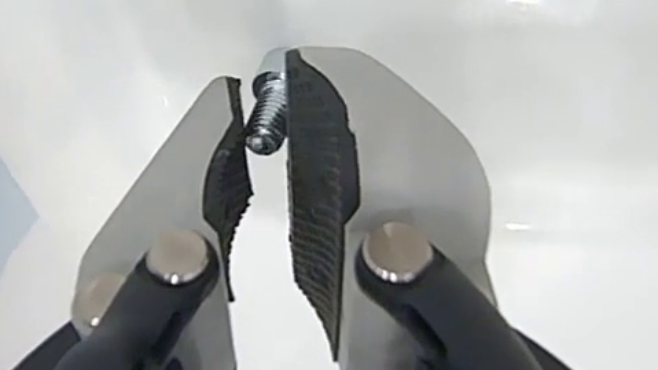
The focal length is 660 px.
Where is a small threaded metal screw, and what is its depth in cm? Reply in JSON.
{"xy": [267, 114], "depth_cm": 12.8}
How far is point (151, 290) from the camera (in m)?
0.083
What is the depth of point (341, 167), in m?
0.102
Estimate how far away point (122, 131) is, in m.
0.158
